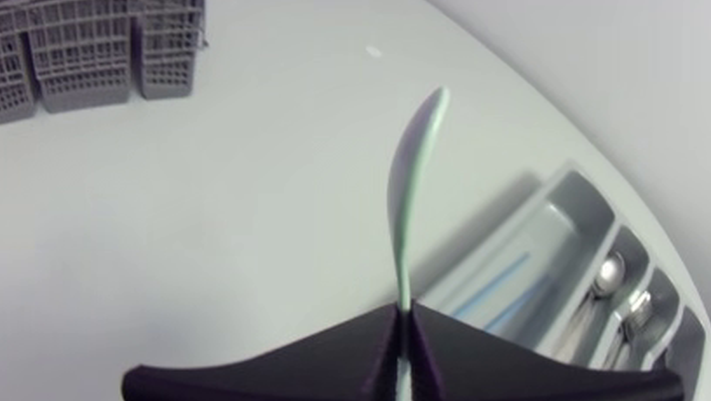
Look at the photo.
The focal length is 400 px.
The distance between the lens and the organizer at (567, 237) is 40 centimetres.
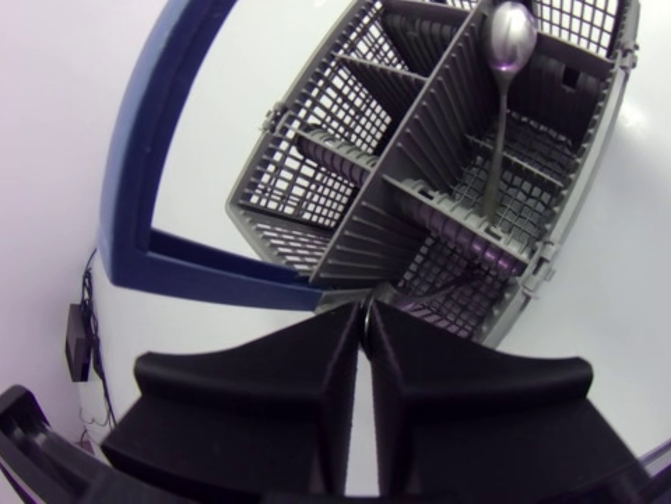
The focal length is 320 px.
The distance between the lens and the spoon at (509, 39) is 11 centimetres.
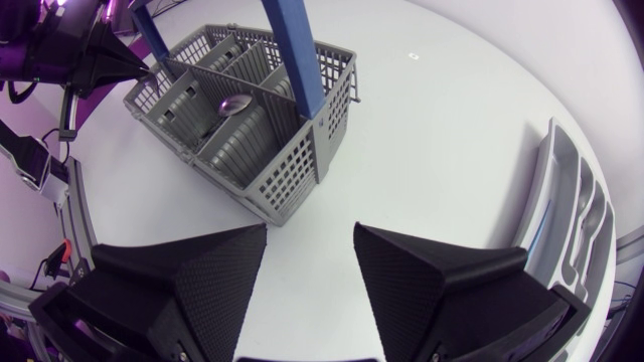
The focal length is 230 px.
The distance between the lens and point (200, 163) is 15 centimetres.
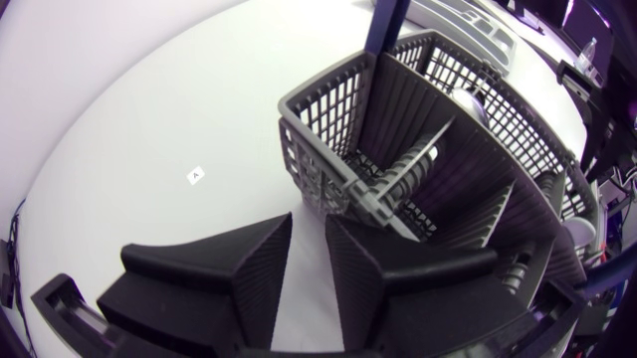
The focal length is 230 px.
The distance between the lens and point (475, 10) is 39 centimetres.
